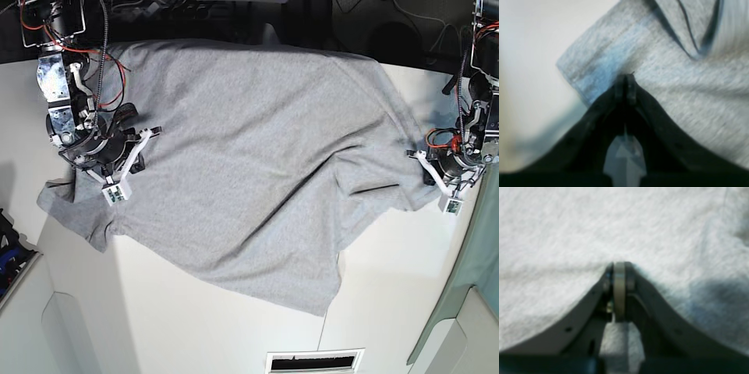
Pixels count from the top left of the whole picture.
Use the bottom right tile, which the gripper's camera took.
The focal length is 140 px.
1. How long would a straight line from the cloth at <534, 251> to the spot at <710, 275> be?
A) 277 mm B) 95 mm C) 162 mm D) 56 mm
C
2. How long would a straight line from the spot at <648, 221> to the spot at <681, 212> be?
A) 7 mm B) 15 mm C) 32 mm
C
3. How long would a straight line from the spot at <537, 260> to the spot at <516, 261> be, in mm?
19 mm
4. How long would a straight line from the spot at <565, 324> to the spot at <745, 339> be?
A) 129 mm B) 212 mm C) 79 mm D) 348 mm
A
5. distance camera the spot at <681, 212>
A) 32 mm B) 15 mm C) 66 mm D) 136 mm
D
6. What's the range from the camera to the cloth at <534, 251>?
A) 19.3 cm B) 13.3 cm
B
